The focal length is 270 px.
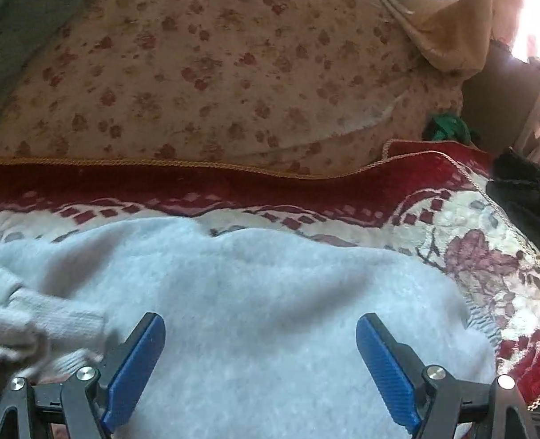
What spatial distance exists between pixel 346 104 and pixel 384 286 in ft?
1.385

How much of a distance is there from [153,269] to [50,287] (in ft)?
0.265

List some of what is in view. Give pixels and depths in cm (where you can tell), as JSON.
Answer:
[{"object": "light grey pants", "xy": [254, 320], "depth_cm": 17.1}, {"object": "black cloth", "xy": [538, 204]}, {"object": "ribbed cuff", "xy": [54, 320]}]

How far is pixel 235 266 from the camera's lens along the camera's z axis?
19.0cm

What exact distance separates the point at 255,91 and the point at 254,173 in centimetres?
14.6

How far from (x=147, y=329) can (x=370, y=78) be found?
0.631 meters

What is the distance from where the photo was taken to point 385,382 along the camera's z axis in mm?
78

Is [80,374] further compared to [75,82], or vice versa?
[75,82]

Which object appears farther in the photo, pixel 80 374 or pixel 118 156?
pixel 118 156

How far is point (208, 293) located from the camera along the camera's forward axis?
0.566 ft

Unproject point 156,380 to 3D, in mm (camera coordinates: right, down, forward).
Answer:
(-68, 95, 133)

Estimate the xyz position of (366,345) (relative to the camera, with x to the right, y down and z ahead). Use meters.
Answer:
(0.041, 0.051, 0.099)

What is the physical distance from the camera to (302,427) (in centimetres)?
12.9

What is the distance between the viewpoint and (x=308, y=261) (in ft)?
0.685

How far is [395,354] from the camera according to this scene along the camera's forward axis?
7.9 centimetres

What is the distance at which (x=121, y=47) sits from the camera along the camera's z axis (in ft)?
1.100

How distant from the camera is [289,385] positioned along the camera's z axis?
5.86 inches

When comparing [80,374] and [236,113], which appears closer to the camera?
[80,374]
